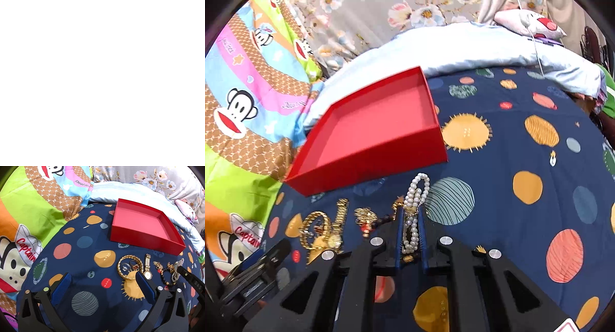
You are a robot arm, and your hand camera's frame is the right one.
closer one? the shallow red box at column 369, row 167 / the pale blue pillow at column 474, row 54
The shallow red box.
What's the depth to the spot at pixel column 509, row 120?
Roughly 17.8cm.
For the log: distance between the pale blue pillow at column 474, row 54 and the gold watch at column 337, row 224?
Roughly 47.4cm.
